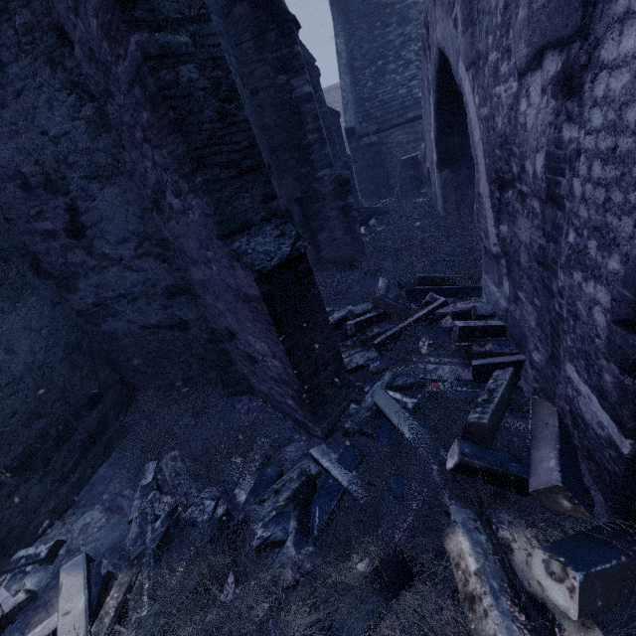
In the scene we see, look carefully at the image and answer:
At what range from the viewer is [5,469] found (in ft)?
11.1

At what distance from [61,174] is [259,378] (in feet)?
10.5

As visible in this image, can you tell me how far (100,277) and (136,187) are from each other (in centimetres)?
140

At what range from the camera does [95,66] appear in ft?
9.02

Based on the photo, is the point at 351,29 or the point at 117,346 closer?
the point at 117,346

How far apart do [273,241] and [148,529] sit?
119 inches

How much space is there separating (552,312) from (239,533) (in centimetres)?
315

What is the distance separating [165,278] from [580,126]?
4093mm

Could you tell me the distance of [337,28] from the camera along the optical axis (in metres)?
15.6

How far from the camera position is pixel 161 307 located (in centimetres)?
426

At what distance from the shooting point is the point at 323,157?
6922mm

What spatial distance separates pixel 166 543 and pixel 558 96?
460 cm

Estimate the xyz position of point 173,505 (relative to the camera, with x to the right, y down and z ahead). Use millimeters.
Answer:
(-1487, 1926, 3270)

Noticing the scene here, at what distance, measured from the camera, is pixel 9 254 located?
3846 mm

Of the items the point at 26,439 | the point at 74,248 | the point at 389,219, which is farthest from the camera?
the point at 389,219

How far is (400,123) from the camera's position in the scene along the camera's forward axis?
13.3 meters

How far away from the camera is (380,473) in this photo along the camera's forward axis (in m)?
2.79

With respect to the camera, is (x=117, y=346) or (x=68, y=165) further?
(x=117, y=346)

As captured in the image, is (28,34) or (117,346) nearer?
(28,34)

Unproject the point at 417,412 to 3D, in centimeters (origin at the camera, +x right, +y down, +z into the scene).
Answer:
(103, 98, 329)

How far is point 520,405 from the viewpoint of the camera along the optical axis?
2.96 meters

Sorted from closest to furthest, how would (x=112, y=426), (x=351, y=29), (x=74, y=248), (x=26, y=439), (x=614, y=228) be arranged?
(x=614, y=228), (x=26, y=439), (x=74, y=248), (x=112, y=426), (x=351, y=29)

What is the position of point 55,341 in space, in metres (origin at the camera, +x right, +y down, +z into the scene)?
(-3.41, 0.30, 4.13)
